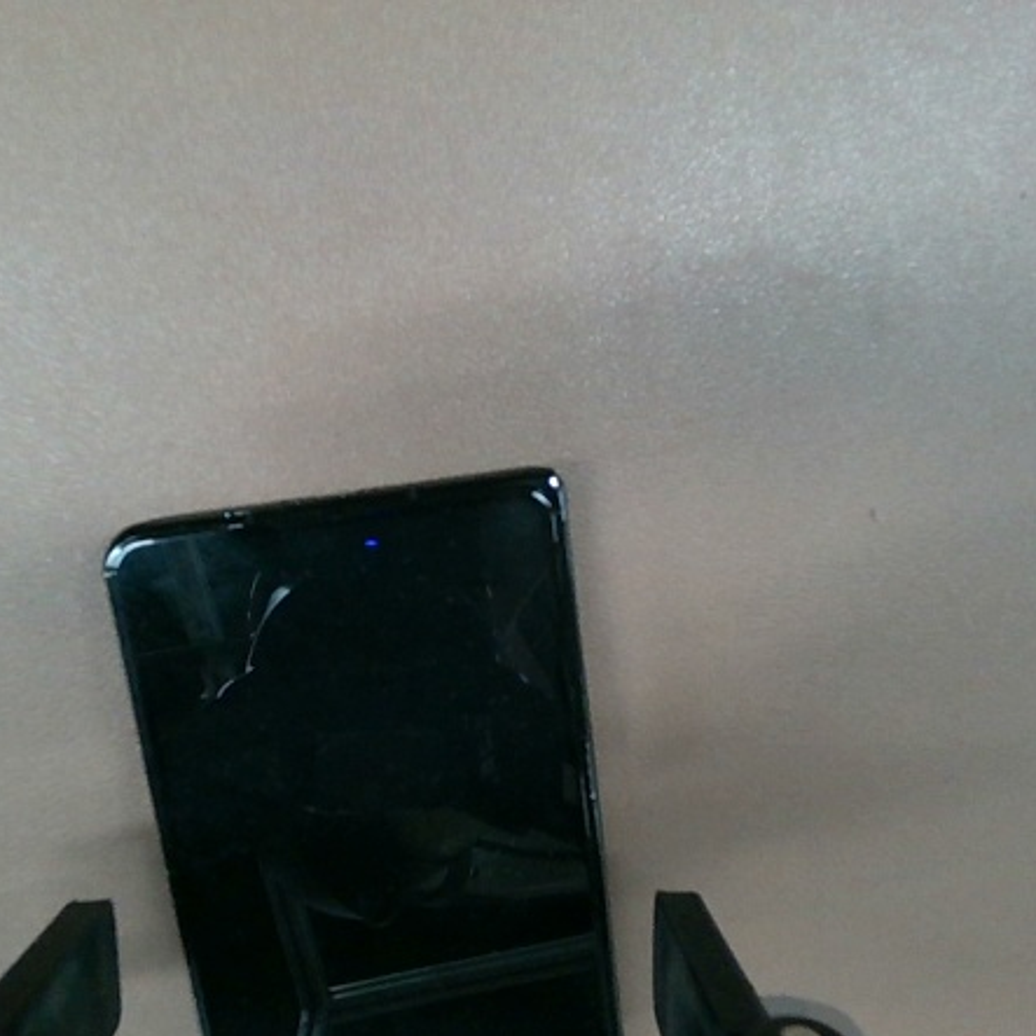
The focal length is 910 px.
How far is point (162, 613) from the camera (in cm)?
13.6
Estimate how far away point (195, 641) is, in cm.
13.8
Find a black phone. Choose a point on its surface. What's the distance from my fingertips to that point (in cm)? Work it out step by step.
Where the fingertips would meet: at (390, 914), depth ~ 16.4 cm
Black phone: at (358, 677), depth ~ 14.1 cm
Ahead = object depth - fingertip depth = 14.1 - 16.4 = -2.3 cm
Right of the fingertips ~ -0.3 cm
Down from the fingertips ~ -4.6 cm
Distance = sqrt(ahead**2 + right**2 + down**2) = sqrt((-2.3)**2 + (-0.3)**2 + (-4.6)**2) = 5.2 cm
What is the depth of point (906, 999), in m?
0.169
